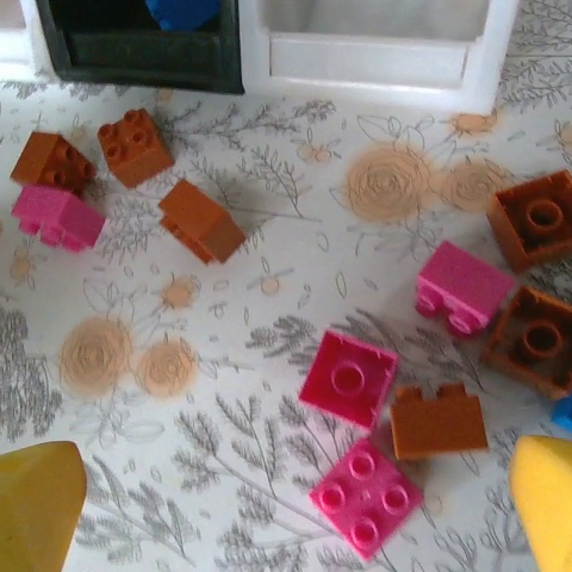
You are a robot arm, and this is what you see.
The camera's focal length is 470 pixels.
[INFO] fingertip-to-black container near (101,41) distance: 25.6 centimetres.
[INFO] gripper move toward the pink lego near (366,497): 2.7 centimetres to the right, 7.2 centimetres down, 5.2 centimetres forward.
[INFO] the white container near (433,54) distance from fingertips: 18.7 centimetres.
